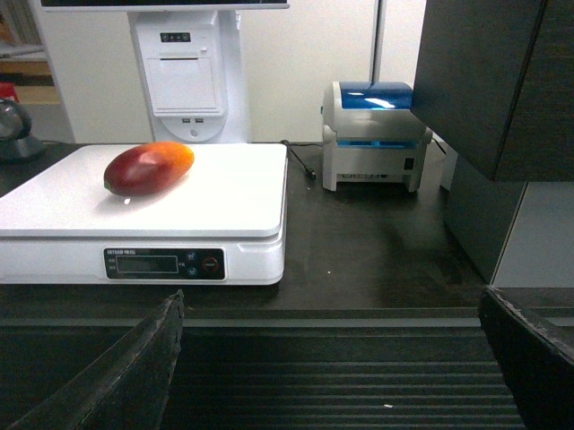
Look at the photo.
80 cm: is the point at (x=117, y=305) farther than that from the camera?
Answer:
no
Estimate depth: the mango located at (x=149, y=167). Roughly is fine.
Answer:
around 42 cm
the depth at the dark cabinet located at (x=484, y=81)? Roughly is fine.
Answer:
around 32 cm
